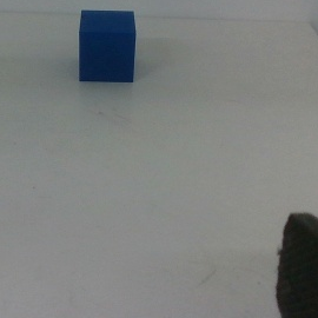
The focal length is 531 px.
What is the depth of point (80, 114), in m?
0.45
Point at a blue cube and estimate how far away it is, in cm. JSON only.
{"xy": [109, 44], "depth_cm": 47.2}
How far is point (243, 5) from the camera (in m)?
0.63
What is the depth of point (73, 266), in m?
0.31
